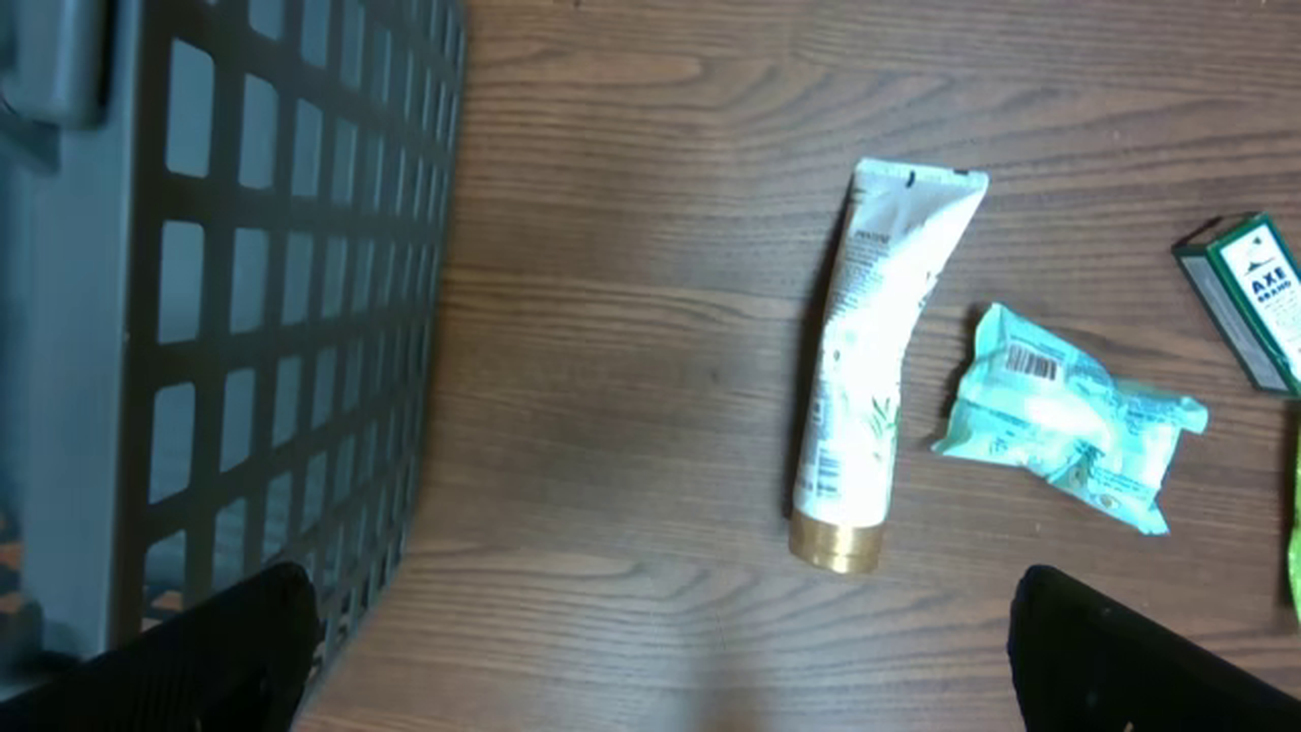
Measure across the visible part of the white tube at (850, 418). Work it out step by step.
Actual span: about 20.4 cm
Edge pixels: (809, 561), (924, 167)
Span in pixels = sqrt((924 - 809)^2 + (561 - 167)^2) = 410 px
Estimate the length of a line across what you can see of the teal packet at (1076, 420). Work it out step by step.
Actual span: about 6.5 cm
Edge pixels: (1052, 482), (1099, 362)
Span in pixels = sqrt((1099 - 1052)^2 + (482 - 362)^2) = 129 px
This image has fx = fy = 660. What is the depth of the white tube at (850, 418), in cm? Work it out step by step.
Depth = focal length * actual span / span in pixels = 660 * 20.4 / 410 = 32.8 cm
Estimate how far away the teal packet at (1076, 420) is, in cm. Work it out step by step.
Depth = focal length * actual span / span in pixels = 660 * 6.5 / 129 = 33.3 cm
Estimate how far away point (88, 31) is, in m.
0.111
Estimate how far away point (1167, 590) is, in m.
0.376
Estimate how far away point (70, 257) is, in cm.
12.1
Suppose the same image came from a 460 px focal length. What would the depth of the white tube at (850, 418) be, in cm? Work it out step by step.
Depth = focal length * actual span / span in pixels = 460 * 20.4 / 410 = 22.9 cm
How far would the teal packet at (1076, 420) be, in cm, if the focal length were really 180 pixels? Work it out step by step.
Depth = focal length * actual span / span in pixels = 180 * 6.5 / 129 = 9.1 cm
